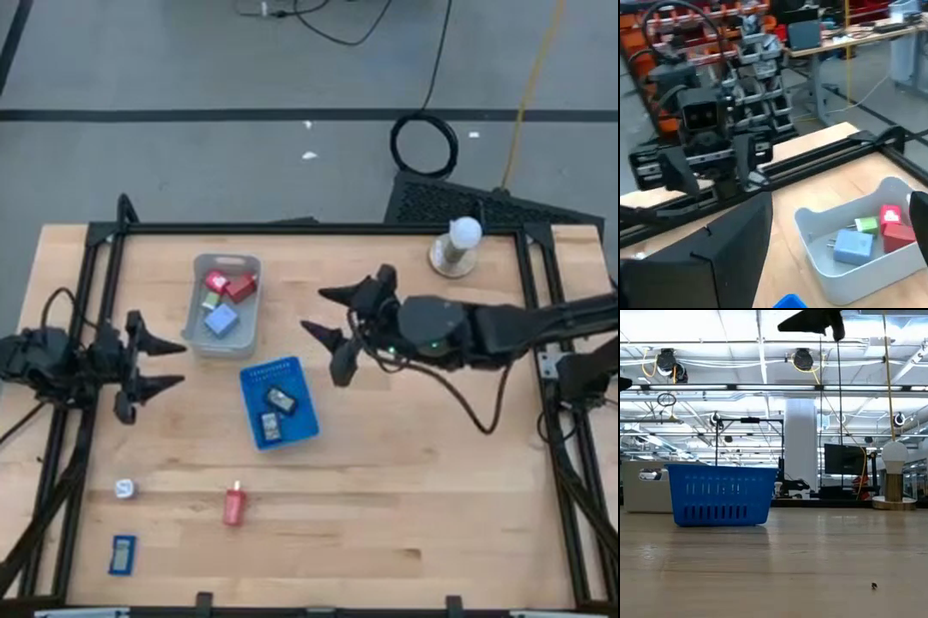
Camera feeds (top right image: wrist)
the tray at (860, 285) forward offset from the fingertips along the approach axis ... 17.9 centimetres
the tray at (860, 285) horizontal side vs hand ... Right
